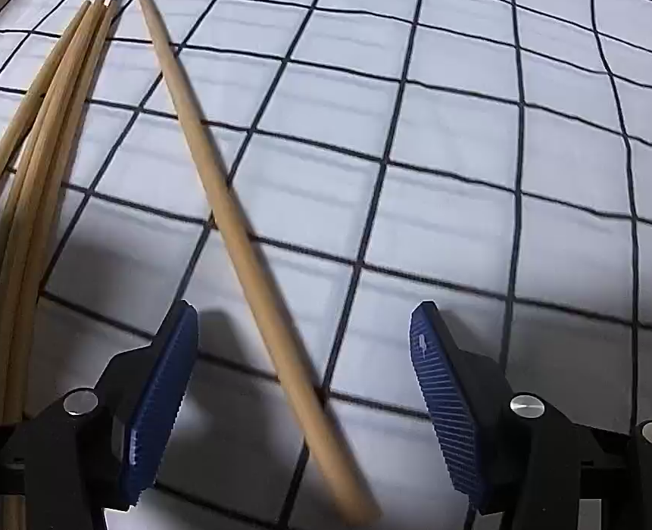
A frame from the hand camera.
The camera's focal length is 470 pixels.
Input: In this image, which is closer: point x=123, y=83 or point x=510, y=466?
Output: Point x=510, y=466.
Input: Say the depth of the separate chopstick at pixel x=227, y=206.
Output: 142 mm.
Input: What's the camera depth reading for point x=38, y=52?
Output: 176 mm.
Input: From this vantage point, how far off is point x=179, y=81?
Output: 164 mm.
Input: Can you tell how far point x=297, y=107 is from the camera?
Output: 161 mm.
Input: How far away from the viewer does point x=266, y=213 sit?
Output: 143 mm.
Input: In this picture, how far from the camera is point x=551, y=156?
Output: 152 mm.
